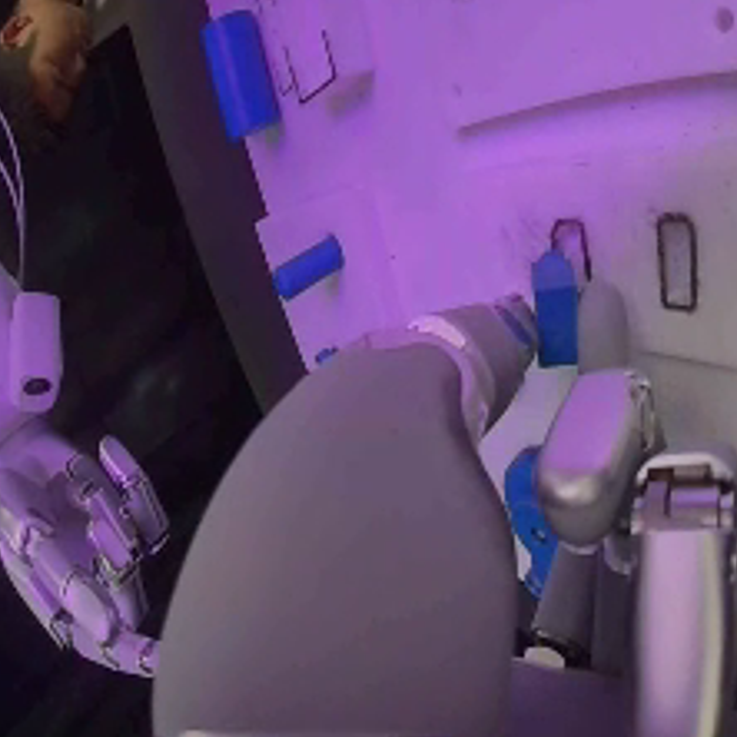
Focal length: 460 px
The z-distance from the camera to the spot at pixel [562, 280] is 130 mm.
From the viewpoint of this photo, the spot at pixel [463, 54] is 140 mm away.
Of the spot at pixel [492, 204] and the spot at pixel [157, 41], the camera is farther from the spot at pixel [157, 41].
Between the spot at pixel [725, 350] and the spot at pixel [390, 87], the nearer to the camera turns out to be the spot at pixel [725, 350].
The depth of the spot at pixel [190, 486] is 1019 mm.
